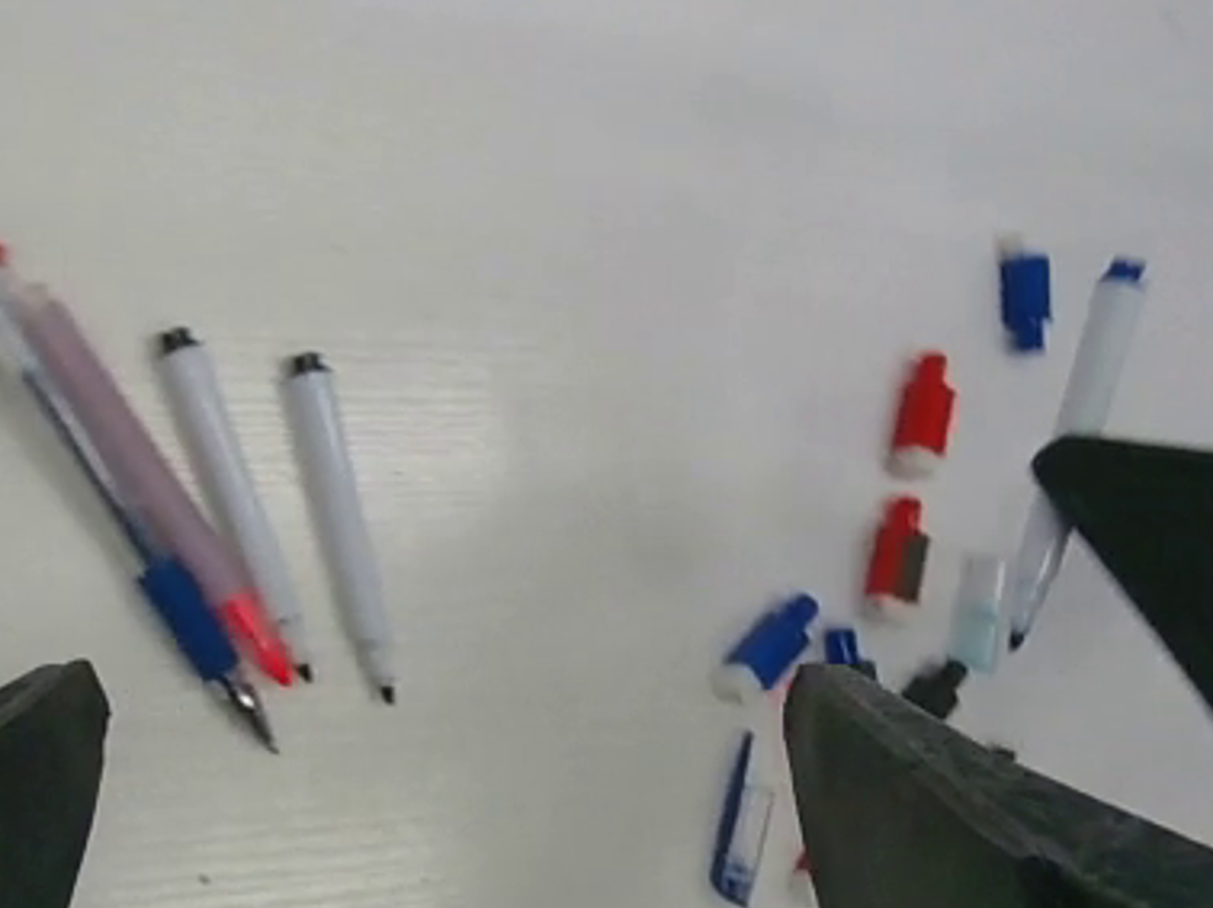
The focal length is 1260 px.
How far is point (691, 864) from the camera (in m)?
0.359
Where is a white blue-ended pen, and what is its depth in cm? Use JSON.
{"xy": [1115, 296], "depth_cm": 46.2}
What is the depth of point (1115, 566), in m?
0.255
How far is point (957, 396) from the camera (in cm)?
41.9
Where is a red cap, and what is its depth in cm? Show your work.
Pixel: (929, 399)
Edges: (917, 449), (936, 354)
Size in the image = sqrt((936 - 917)**2 + (449 - 354)**2) = 97 px
Actual size ~ 3.2 cm
Distance = focal length * actual size / size in the image = 1260 * 3.2 / 97 = 41.6 cm
